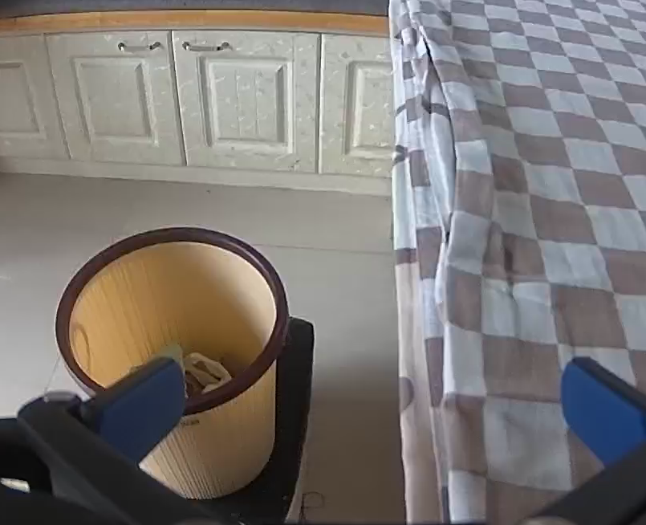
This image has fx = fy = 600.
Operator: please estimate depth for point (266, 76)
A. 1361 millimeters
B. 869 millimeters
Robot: A
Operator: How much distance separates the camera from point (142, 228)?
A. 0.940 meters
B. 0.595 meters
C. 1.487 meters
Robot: C
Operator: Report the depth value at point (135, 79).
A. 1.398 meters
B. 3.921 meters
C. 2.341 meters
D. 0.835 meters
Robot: A
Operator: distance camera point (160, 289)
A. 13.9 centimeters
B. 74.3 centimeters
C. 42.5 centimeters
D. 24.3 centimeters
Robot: B
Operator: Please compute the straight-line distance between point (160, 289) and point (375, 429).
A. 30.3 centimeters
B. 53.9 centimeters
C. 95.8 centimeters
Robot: B
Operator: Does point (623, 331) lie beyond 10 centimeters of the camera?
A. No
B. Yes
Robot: B
